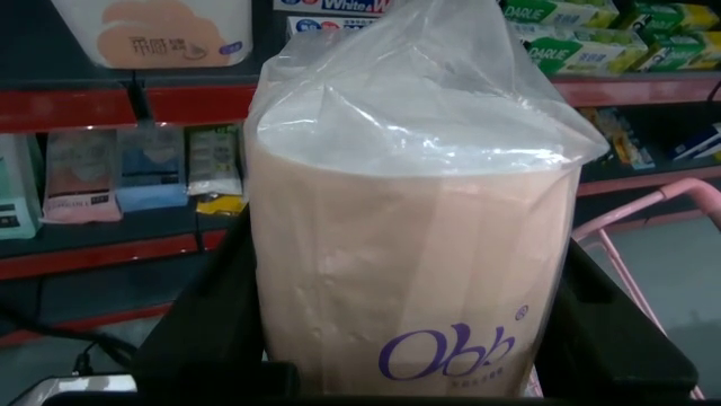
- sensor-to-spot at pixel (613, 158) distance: 103 centimeters
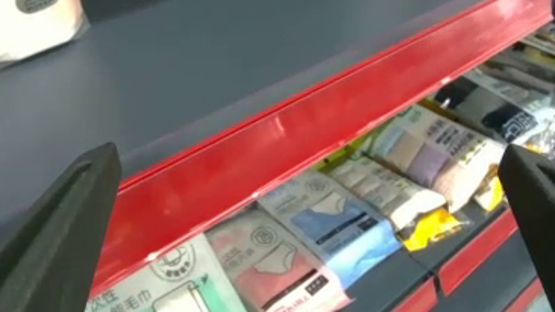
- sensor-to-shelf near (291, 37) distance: 31 centimeters
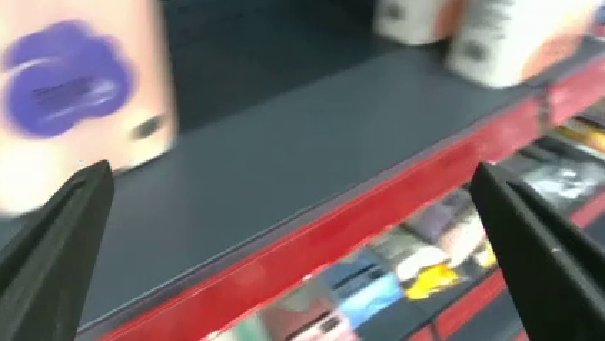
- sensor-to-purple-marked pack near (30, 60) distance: 28 centimeters
